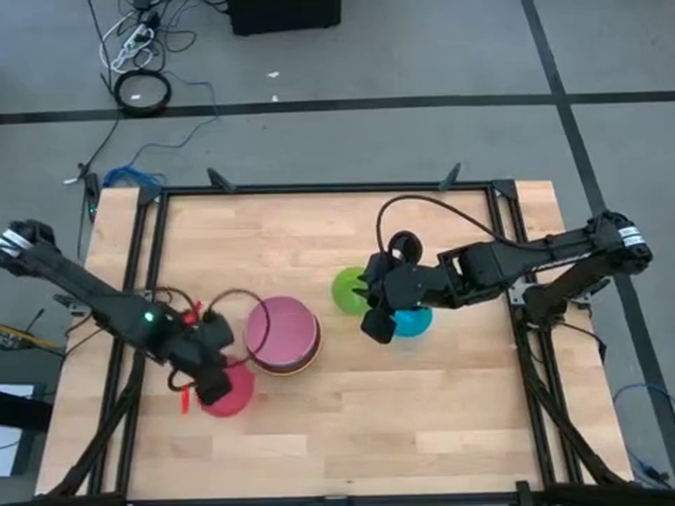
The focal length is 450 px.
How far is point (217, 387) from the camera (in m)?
0.78
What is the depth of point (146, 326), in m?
0.67
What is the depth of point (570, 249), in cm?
62.8
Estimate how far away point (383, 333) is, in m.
0.72
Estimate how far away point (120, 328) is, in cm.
66.0
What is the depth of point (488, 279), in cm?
61.0
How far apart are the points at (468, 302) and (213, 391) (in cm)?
45.8
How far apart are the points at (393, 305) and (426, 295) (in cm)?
13.9
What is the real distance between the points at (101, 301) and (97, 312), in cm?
23.2
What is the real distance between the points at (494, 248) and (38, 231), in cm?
68.5
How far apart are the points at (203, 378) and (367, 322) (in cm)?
27.1
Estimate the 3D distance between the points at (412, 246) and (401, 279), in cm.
16.2
